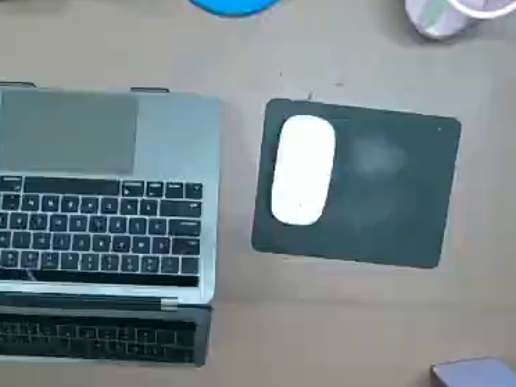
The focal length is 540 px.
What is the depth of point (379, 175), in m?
0.574
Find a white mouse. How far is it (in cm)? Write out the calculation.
Pixel: (304, 157)
Opposite edges: (295, 225), (310, 115)
Span in the image = √((310 − 295)² + (225 − 115)²) = 111 px
Physical span ≈ 11.3 cm
Distance = focal length × physical span / span in the image = 540 × 11.3 / 111 = 55.0 cm
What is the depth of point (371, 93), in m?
0.561
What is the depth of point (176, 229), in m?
0.513
